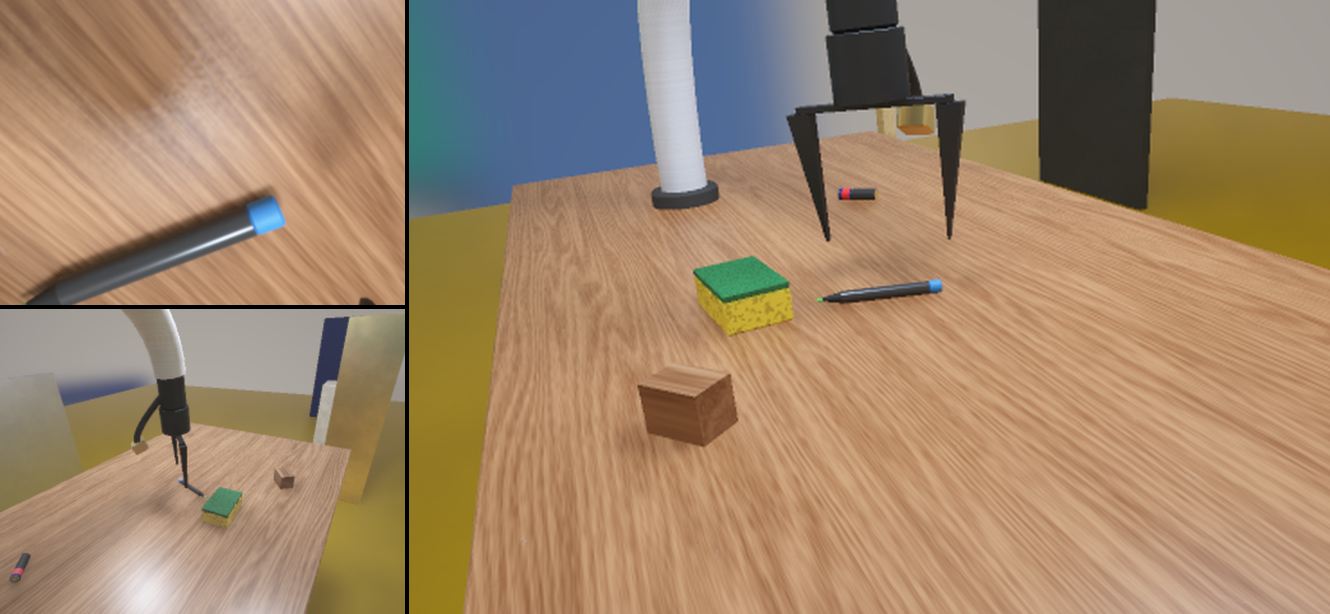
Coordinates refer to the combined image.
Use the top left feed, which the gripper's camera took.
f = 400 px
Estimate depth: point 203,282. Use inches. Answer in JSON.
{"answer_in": 6.3}

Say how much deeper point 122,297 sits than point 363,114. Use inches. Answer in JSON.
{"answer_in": 1.1}

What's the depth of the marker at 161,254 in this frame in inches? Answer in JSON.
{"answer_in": 5.5}

